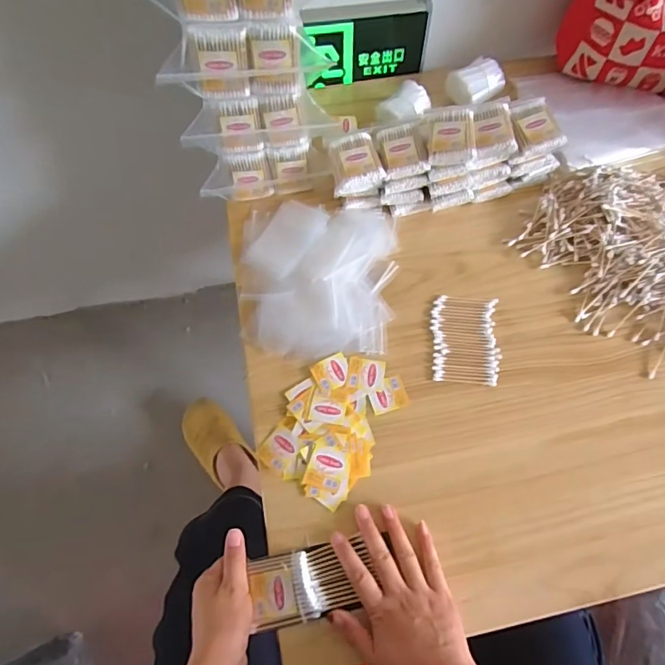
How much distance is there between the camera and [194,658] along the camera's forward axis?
42.0 cm

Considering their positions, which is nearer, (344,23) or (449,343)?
(449,343)

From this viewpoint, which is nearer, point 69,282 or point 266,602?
point 266,602

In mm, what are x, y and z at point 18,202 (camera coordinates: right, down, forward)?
(-806, -332, 1317)

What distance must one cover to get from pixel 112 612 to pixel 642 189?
3.651 ft

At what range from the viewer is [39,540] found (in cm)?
96.7

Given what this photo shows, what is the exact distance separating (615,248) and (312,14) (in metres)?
0.519

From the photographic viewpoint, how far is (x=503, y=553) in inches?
19.07

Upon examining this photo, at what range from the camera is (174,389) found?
1.098 m

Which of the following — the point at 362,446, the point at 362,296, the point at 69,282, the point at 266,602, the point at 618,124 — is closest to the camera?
the point at 266,602

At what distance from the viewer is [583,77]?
29.41 inches

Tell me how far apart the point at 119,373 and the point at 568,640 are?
0.971 metres

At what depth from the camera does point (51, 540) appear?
0.969 meters

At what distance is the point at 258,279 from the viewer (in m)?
0.618

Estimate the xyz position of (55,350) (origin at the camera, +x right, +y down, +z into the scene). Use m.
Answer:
(-0.621, 0.041, 1.145)

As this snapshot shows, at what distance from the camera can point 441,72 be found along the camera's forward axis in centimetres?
79.5

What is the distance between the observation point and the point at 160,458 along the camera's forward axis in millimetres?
1028

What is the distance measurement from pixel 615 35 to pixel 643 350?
18.11 inches

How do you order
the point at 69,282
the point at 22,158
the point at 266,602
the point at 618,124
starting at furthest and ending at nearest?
the point at 69,282 > the point at 22,158 > the point at 618,124 > the point at 266,602

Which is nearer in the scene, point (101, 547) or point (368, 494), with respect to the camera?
point (368, 494)

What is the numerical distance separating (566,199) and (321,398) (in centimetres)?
42.8

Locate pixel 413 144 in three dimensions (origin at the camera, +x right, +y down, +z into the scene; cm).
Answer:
(10.4, -23.9, 62.7)

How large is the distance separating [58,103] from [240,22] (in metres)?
1.022
